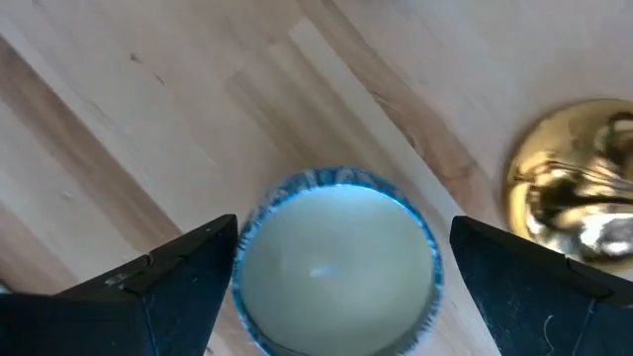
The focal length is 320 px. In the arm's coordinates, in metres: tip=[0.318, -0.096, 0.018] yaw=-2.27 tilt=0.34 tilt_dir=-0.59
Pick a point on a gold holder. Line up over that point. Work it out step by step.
Gold holder: pixel (568, 189)
Spot straight below the gripper: (348, 236)
Gap right in the picture ≈ 0.077 m
Gap up in the picture ≈ 0.015 m
Picture right, in the arm's axes = (cos(yaw), sin(yaw)) = (cos(-2.27), sin(-2.27)) = (-0.644, -0.765)
Picture up, in the arm's axes = (-sin(yaw), cos(yaw)) = (0.765, -0.644)
Move = gap right × picture right + gap up × picture up = 0.077 × (-0.644, -0.765) + 0.015 × (0.765, -0.644) = (-0.038, -0.069) m
New position = tip + move = (0.318, -0.096) + (-0.038, -0.069) = (0.280, -0.165) m
Length of the move = √((-0.038)² + (-0.069)²) = 0.079 m
Lined up before the move (within 0.02 m)? 0.079 ≥ 0.02, so no
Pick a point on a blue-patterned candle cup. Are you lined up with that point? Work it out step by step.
Blue-patterned candle cup: pixel (337, 282)
Spot straight below the gripper: (348, 236)
Gap right in the picture ≈ -0.004 m
Gap up in the picture ≈ -0.014 m
Picture right, in the arm's axes = (cos(yaw), sin(yaw)) = (cos(-2.27), sin(-2.27)) = (-0.644, -0.765)
Picture up, in the arm's axes = (-sin(yaw), cos(yaw)) = (0.765, -0.644)
Move = gap right × picture right + gap up × picture up = -0.004 × (-0.644, -0.765) + (-0.014) × (0.765, -0.644) = (-0.008, 0.012) m
New position = tip + move = (0.318, -0.096) + (-0.008, 0.012) = (0.310, -0.084) m
Length of the move = √((-0.008)² + 0.012²) = 0.014 m
Lined up (within 0.02 m)? 0.014 < 0.02, so yes
